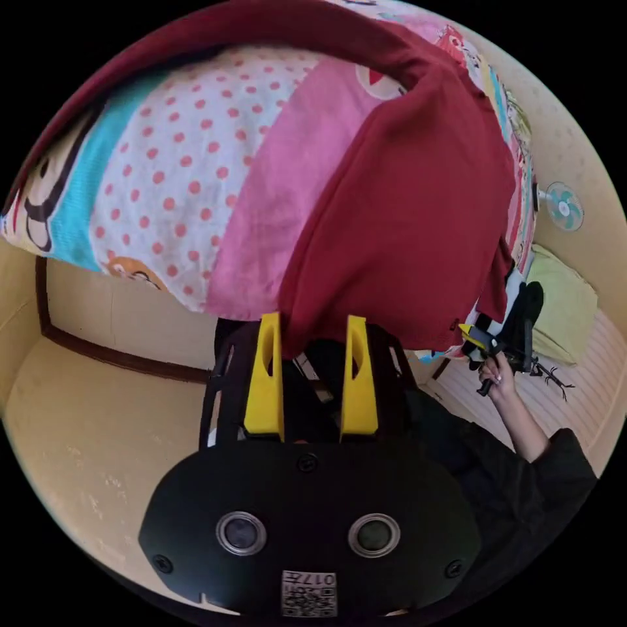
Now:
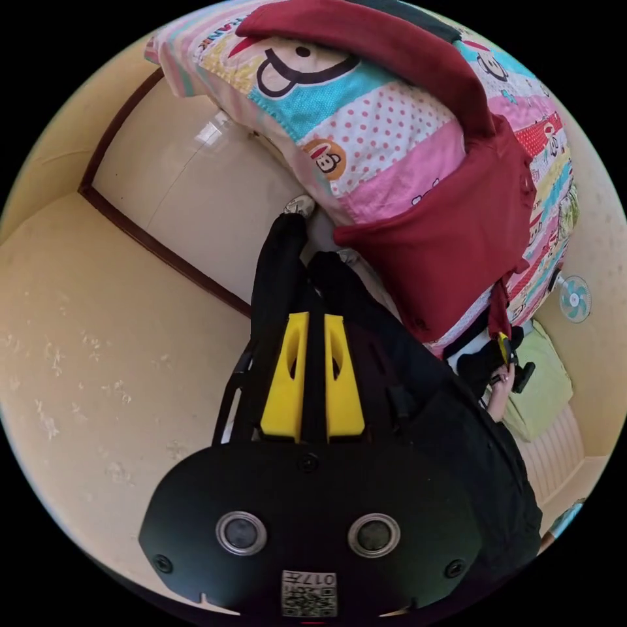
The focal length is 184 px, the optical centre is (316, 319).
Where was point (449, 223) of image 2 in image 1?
[410, 233]
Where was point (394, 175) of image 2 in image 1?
[250, 223]
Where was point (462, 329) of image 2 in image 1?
[474, 320]
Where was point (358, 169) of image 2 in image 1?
[181, 264]
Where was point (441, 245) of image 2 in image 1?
[411, 275]
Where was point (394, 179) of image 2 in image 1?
[255, 230]
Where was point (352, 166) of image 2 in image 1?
[167, 269]
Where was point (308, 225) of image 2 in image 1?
hidden
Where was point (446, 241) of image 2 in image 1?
[417, 263]
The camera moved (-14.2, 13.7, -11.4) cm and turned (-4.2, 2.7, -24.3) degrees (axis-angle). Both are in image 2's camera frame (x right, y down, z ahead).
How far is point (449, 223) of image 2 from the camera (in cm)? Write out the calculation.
In image 1: (410, 233)
Lens distortion: too large to triangulate
Estimated depth ≈ 28.1 cm
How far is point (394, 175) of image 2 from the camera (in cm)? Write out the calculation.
In image 1: (250, 223)
Lens distortion: too large to triangulate
Estimated depth ≈ 22.5 cm
